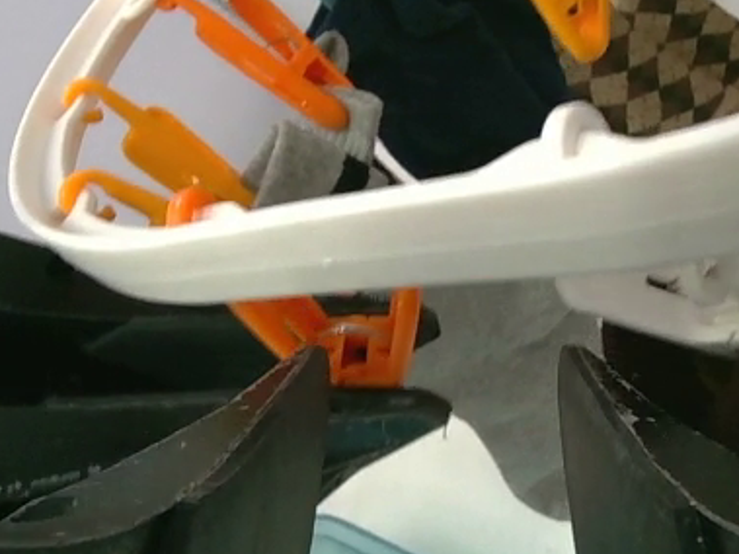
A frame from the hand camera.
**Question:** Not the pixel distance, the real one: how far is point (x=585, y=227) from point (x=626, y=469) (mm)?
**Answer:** around 29 mm

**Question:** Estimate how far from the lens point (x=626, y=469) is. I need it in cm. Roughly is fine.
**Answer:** around 9 cm

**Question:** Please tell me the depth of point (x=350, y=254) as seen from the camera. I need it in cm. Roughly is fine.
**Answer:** around 12 cm

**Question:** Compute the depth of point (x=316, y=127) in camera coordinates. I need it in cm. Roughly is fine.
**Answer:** around 26 cm

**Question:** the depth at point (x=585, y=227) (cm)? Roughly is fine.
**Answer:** around 9 cm

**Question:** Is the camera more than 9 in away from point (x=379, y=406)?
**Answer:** no

